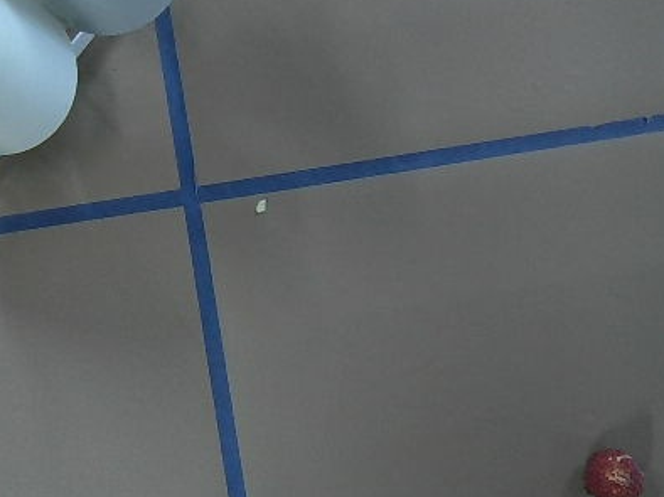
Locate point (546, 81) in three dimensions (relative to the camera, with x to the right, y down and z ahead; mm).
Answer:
(123, -95, 454)

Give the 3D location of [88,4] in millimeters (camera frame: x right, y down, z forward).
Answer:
(-107, -107, 350)

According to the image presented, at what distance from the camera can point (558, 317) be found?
1.456ft

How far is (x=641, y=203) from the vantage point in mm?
450

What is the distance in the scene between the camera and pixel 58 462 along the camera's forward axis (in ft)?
1.422

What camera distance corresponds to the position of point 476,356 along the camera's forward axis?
442mm

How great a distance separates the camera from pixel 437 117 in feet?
1.483

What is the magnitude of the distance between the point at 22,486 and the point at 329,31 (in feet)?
1.014

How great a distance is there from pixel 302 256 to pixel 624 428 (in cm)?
20.7

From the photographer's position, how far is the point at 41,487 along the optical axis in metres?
0.432

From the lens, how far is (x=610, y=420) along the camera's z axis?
43.9cm

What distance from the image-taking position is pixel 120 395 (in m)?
0.437

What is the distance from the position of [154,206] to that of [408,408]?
18.4 cm

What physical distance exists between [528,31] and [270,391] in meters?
0.253

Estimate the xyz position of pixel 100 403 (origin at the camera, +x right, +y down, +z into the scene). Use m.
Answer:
(-0.130, 0.087, 0.436)

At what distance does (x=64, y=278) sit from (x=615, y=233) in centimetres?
31.3

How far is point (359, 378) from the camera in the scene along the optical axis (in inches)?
17.31

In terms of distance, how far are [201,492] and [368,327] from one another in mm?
132
